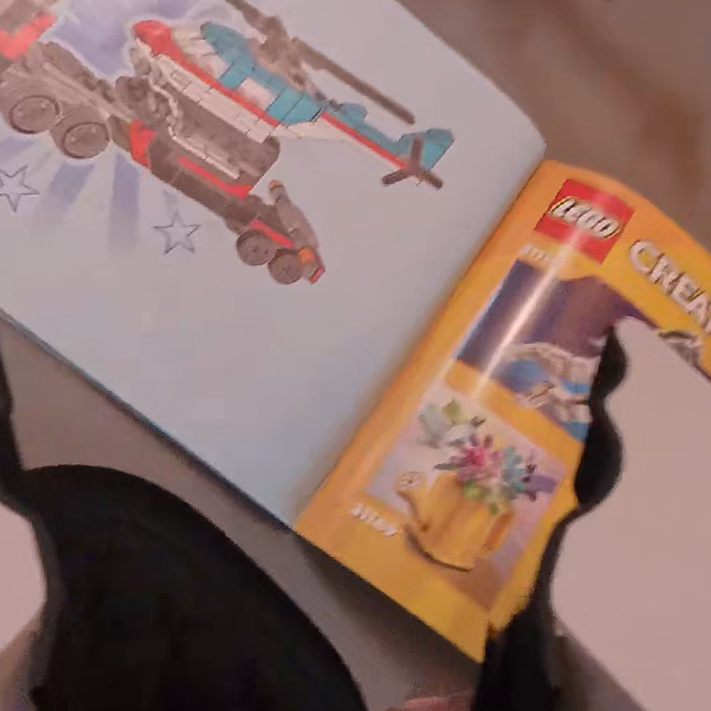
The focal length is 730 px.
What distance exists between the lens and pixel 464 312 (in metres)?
0.192

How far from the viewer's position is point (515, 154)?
20.6 centimetres

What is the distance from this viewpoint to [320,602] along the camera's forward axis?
0.180m

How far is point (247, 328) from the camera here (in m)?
0.176

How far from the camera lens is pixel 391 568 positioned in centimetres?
16.9

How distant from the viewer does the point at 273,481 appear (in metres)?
0.175
